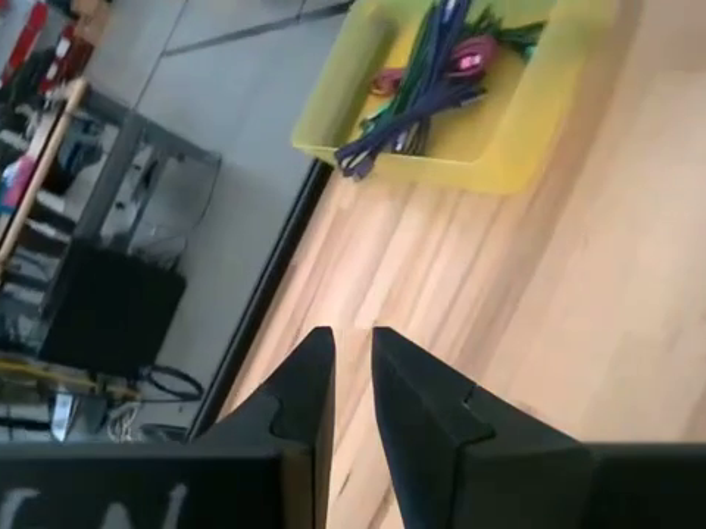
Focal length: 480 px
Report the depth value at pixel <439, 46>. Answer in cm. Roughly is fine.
43
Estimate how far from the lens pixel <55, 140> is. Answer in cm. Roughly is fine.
219
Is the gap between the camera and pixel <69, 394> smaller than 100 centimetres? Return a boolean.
False
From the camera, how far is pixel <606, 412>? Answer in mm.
291
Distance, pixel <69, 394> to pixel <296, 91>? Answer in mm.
2055
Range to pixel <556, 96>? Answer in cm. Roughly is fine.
37
